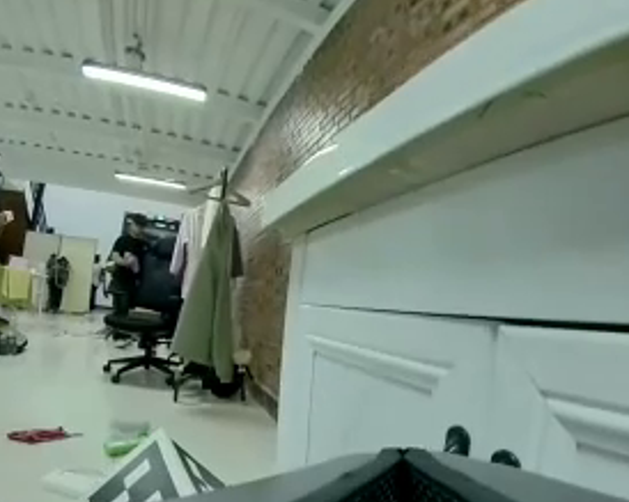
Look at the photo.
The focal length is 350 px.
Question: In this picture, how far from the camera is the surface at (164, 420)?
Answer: 1.77m

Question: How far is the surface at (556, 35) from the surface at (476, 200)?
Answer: 0.10m

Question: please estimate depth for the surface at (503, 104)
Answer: 0.13m

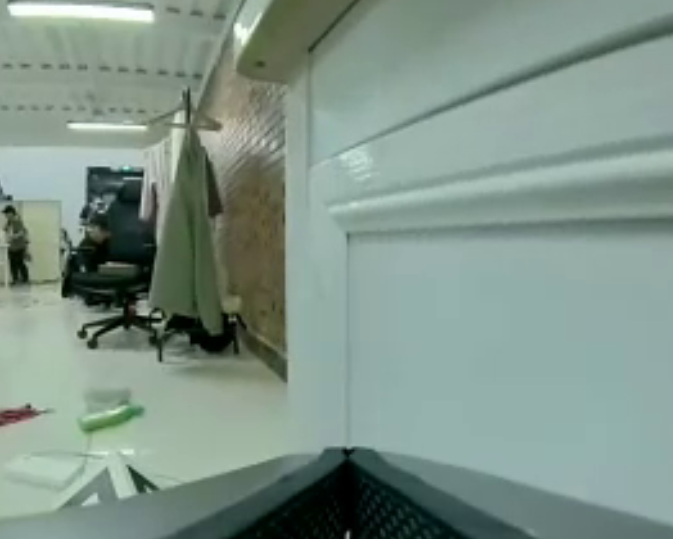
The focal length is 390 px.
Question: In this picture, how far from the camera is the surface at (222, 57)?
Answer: 3.08m

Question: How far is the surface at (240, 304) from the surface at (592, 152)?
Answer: 2.52m

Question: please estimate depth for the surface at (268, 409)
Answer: 1.52m

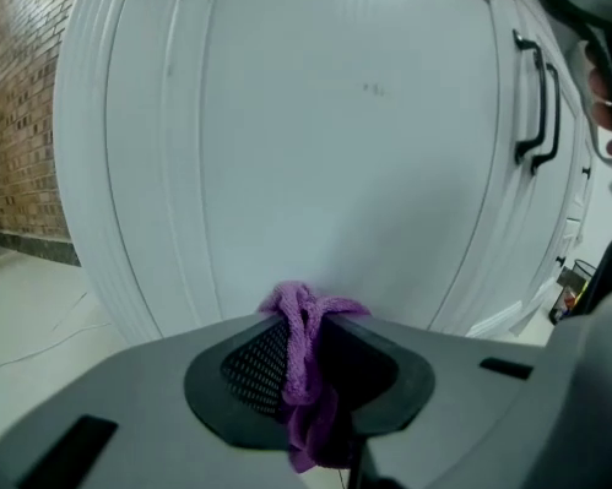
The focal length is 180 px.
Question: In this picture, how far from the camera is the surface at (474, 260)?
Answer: 0.13m

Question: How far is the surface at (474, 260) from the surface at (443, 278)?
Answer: 0.03m

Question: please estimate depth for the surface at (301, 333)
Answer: 0.10m

